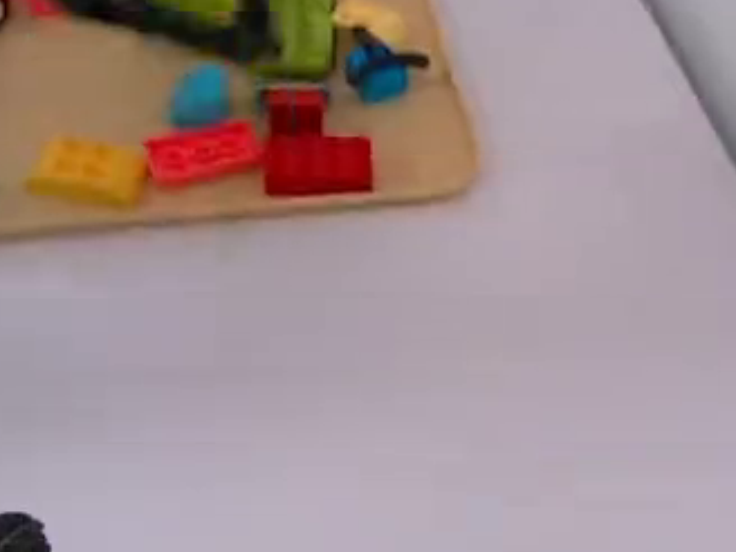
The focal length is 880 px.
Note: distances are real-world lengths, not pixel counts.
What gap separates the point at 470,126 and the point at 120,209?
21.8 cm

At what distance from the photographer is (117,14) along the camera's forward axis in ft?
0.93

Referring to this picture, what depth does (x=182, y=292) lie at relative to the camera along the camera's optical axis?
19.35 inches

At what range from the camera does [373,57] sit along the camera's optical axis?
0.57 meters

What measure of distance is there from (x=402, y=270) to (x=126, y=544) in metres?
0.20

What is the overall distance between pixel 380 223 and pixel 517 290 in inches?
3.57

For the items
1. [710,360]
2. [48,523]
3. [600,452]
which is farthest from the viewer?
[710,360]

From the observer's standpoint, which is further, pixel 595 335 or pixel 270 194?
pixel 270 194

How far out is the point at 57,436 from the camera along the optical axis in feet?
1.45

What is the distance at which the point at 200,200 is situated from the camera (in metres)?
0.52

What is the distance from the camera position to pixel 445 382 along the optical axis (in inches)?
18.38

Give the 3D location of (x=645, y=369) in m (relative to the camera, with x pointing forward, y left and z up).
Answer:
(0.477, -0.154, -0.052)

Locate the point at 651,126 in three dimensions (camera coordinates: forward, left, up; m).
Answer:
(0.589, -0.197, 0.103)

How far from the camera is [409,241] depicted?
520mm

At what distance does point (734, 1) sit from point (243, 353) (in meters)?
0.42

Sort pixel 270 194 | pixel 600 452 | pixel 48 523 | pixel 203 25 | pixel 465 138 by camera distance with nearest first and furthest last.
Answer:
pixel 203 25, pixel 48 523, pixel 600 452, pixel 270 194, pixel 465 138

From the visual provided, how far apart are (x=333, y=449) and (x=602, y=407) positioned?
143mm

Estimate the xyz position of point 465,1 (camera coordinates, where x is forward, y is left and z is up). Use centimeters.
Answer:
(65.5, -7.4, 20.8)

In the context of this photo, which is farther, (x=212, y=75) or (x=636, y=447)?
(x=212, y=75)

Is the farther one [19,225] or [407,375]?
[19,225]

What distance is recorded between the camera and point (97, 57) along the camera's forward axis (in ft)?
1.94

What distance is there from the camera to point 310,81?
57.9 cm

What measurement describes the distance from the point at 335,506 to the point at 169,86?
0.978ft
